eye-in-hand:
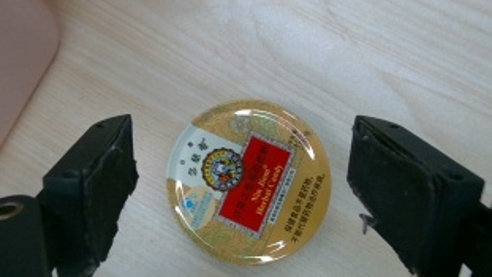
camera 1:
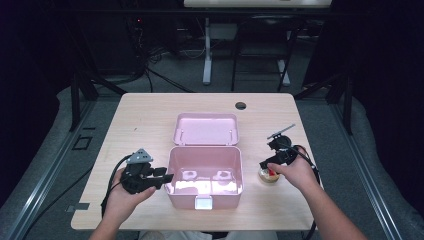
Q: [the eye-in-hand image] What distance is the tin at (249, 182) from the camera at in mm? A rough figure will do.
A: 145
